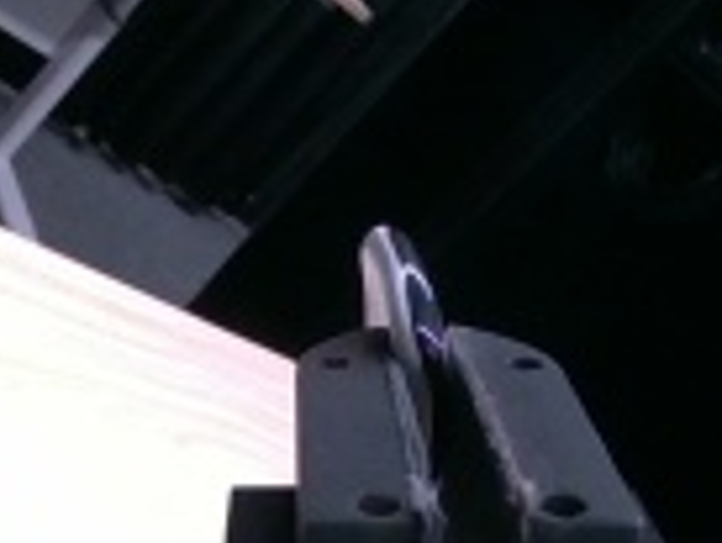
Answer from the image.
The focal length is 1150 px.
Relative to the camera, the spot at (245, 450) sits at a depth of 1.8 ft.
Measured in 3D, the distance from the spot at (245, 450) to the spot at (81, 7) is 5.9 ft.
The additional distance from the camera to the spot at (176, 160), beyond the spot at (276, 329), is 3.0 ft.
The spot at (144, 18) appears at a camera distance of 8.4 ft.
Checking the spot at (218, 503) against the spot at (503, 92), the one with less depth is the spot at (218, 503).
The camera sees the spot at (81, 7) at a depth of 7.1 ft.
